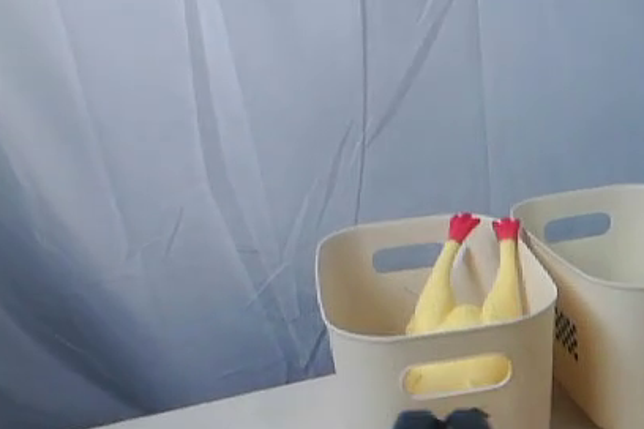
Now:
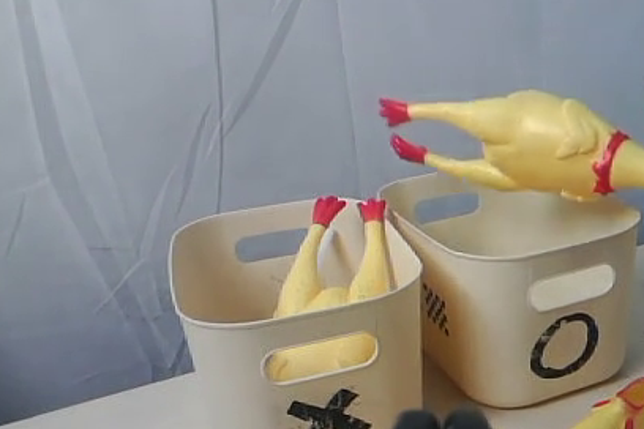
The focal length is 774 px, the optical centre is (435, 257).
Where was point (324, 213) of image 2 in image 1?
[459, 230]
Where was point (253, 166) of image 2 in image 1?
[391, 179]
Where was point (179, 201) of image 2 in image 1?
[320, 209]
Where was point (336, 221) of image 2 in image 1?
[470, 238]
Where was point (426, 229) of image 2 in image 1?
[558, 250]
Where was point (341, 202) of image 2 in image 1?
[476, 219]
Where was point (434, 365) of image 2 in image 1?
[562, 389]
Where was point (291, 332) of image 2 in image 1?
[429, 348]
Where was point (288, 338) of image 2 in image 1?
[425, 354]
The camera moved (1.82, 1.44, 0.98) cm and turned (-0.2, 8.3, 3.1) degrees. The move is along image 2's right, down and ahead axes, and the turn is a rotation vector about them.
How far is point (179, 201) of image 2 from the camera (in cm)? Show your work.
Match in image 1: (320, 209)
Lens distortion: small
Without the rotation = (320, 209) rotated by (0.2, -8.3, -3.1) degrees = (199, 214)
Shift in x = 199 - 179 = 20 px
Pixels from centre = 199 - 435 = -236 px
Depth = (focal length × move right - pixels from centre × move ahead) / shift = (774 × 1.82 - (-236) × 0.98) / 20 = (1408.68 - (-231.28)) / 20 = 1639.96 / 20 = 82.0 cm
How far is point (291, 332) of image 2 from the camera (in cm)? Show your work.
Match in image 1: (429, 348)
Lens distortion: small
Without the rotation = (429, 348) rotated by (0.2, -8.3, -3.1) degrees = (321, 350)
Shift in x = 321 - 291 = 30 px
Pixels from centre = 321 - 435 = -114 px
Depth = (focal length × move right - pixels from centre × move ahead) / shift = (774 × 1.82 - (-114) × 0.98) / 30 = (1408.68 - (-111.72)) / 30 = 1520.4 / 30 = 50.7 cm
